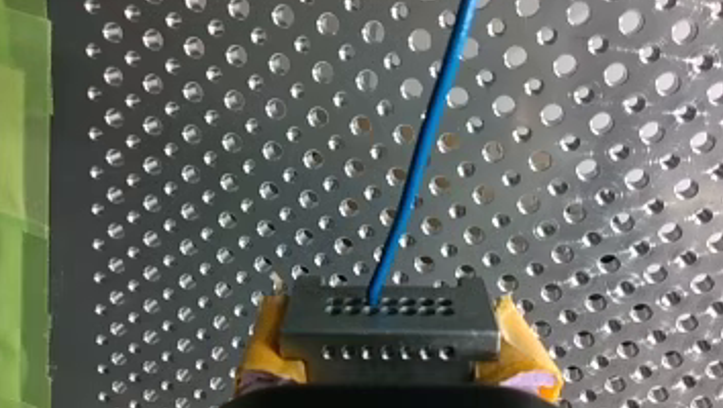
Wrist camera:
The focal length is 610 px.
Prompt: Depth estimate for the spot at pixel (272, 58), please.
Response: Approx. 10.9 in.

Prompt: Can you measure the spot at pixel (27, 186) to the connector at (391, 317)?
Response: Approx. 10.9 in.

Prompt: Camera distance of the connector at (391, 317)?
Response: Approx. 4.8 in.

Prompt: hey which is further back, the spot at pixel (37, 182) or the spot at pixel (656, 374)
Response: The spot at pixel (37, 182).

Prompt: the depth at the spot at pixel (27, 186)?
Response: Approx. 12.9 in.

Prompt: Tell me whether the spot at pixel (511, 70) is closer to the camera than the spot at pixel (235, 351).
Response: Yep.

